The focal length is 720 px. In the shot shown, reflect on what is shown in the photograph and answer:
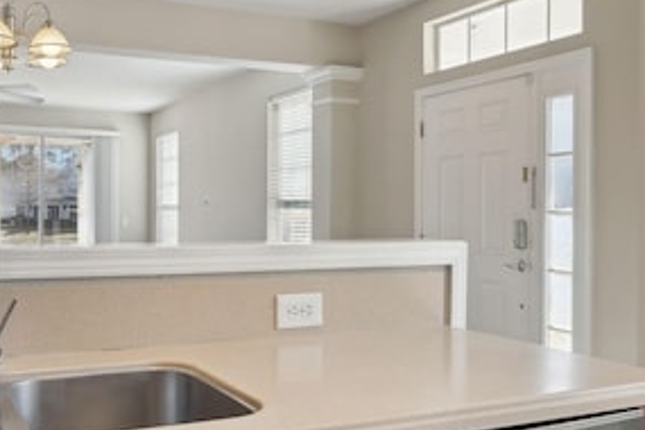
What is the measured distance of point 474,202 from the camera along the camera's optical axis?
4.22 meters

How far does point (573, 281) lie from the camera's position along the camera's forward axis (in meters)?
3.62

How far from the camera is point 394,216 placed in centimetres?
491

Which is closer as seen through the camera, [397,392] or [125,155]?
[397,392]

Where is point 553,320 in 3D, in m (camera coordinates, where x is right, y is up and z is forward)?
(1.12, -0.53, 3.77)

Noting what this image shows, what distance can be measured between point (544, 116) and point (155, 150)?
5.91m

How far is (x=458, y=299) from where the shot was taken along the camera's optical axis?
6.62ft

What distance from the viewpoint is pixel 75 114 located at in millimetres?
8496

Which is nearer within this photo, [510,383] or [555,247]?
[510,383]

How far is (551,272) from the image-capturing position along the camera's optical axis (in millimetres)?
3788

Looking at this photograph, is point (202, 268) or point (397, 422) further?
point (202, 268)

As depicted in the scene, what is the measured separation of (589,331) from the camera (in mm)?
3563

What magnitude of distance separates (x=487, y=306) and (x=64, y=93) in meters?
5.24

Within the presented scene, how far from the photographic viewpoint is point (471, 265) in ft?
13.8

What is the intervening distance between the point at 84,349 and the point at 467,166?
3.14m

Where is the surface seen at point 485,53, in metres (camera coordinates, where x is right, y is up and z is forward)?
(0.89, 0.91, 4.27)

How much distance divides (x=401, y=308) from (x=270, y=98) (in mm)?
4294

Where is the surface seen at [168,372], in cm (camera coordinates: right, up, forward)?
(-31, -32, 140)

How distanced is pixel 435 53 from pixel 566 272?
1.66 m

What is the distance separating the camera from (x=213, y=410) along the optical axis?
1.29 m

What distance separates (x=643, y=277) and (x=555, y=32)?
1.65 metres

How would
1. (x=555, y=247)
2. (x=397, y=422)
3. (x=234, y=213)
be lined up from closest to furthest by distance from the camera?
(x=397, y=422)
(x=555, y=247)
(x=234, y=213)

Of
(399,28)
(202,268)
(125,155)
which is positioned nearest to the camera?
(202,268)
